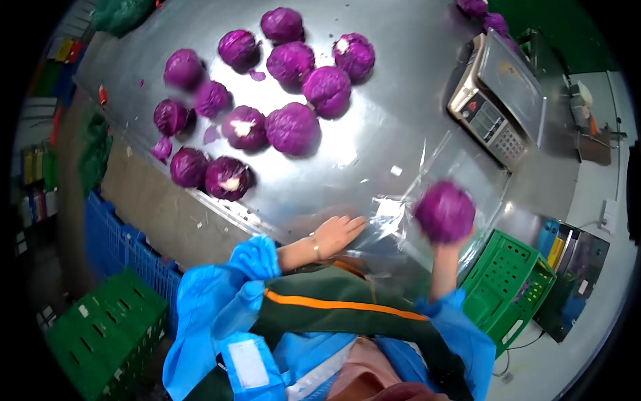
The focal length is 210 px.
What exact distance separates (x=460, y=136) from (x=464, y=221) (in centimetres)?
35.4

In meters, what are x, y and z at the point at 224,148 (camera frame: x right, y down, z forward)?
(-0.250, -0.133, 0.484)

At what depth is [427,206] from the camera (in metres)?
0.28

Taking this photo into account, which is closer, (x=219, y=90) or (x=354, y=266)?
(x=219, y=90)

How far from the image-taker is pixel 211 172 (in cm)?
40.7

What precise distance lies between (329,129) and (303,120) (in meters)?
0.12

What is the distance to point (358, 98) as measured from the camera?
18.37 inches

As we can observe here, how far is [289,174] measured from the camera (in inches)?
20.04

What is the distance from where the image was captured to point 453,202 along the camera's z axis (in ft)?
0.84

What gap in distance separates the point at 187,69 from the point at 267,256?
0.48m

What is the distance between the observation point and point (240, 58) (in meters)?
0.38

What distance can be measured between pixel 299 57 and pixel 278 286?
16.50 inches

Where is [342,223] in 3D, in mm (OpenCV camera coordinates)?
(45, 49, 435)

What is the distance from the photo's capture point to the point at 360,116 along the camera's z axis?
0.48m

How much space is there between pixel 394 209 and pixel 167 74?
2.329ft

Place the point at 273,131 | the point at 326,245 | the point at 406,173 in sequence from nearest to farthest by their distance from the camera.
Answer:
the point at 273,131
the point at 326,245
the point at 406,173

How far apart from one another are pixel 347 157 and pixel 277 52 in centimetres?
30.0

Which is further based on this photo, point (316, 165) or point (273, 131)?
point (316, 165)

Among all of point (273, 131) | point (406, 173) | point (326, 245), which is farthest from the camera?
point (406, 173)

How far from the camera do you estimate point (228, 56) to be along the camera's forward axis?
365mm

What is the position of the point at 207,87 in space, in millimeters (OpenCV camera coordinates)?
(-267, -260, 378)

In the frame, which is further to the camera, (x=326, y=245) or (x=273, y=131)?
(x=326, y=245)

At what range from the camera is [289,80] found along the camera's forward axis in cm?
38.3
